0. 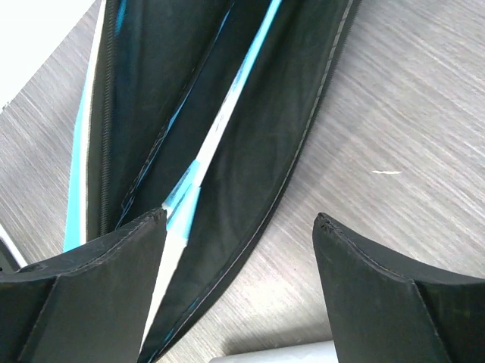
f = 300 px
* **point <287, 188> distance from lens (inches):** 12.2
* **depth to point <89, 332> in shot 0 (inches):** 3.0
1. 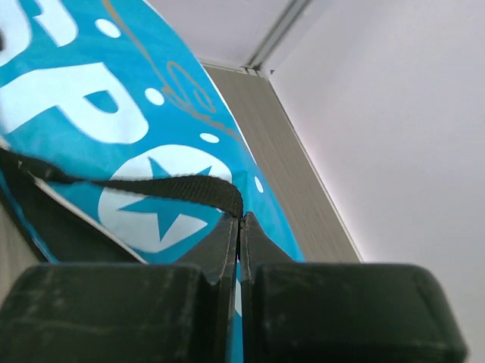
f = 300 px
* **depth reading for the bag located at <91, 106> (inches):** 8.7
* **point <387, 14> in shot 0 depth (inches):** 12.0
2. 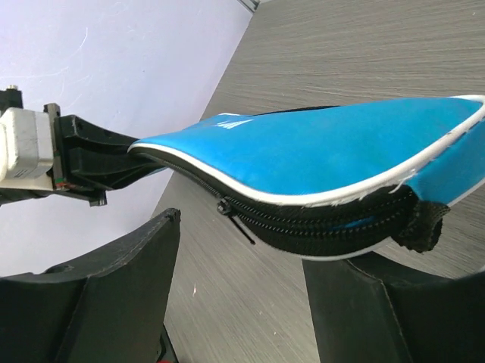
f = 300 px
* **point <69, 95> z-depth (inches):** 26.2
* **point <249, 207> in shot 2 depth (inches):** 4.1
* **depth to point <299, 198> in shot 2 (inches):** 3.6
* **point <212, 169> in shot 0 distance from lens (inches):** 12.9
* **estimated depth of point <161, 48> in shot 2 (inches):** 28.6
